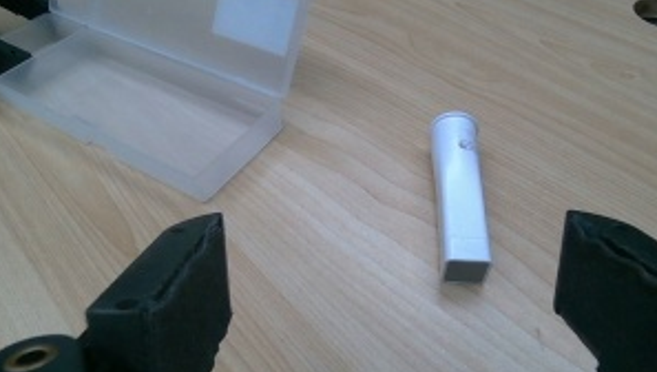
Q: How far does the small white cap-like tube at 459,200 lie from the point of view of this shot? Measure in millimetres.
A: Somewhere near 212 mm.
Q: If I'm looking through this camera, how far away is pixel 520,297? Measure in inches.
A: Looks like 8 in.
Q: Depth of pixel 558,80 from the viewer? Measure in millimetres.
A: About 300 mm.
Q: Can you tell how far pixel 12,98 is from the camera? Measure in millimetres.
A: I'd estimate 304 mm.
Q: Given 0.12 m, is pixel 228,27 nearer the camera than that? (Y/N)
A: N
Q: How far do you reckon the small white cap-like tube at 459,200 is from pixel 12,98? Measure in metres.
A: approx 0.27 m
